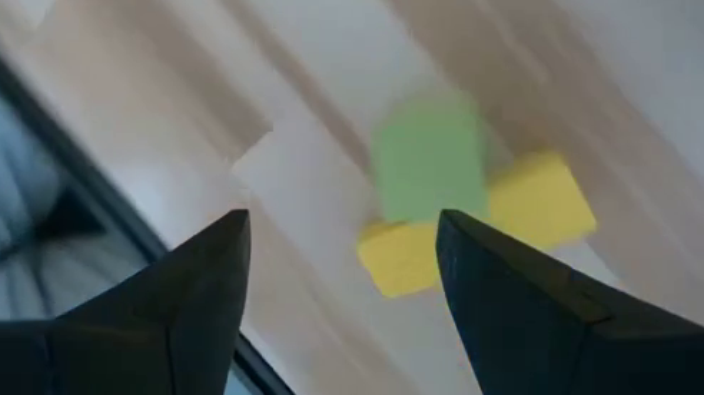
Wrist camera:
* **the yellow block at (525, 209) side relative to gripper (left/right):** Right
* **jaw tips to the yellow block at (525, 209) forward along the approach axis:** 2.8 centimetres
